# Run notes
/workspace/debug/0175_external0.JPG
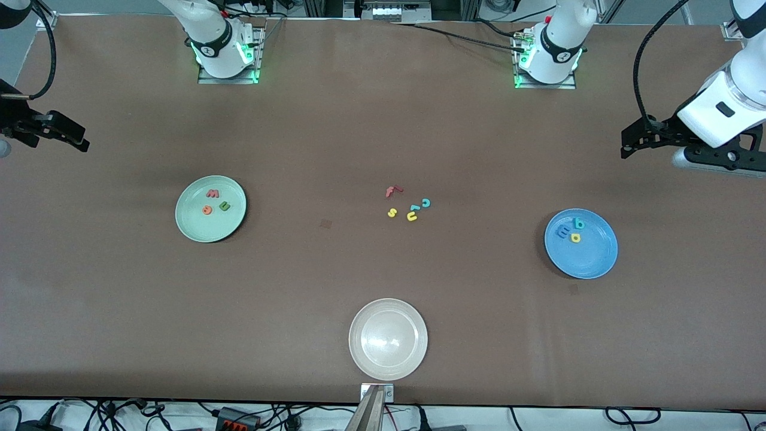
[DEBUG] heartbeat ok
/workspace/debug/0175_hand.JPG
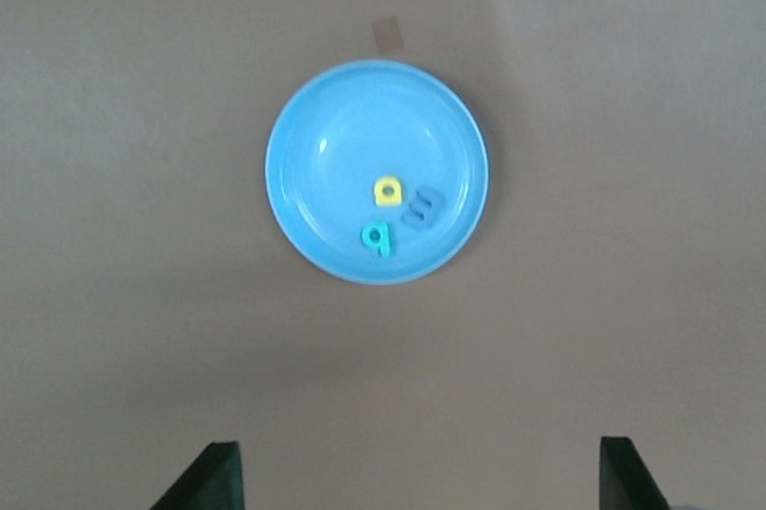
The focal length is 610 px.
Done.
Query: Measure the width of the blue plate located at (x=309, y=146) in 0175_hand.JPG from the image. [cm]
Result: 19.8
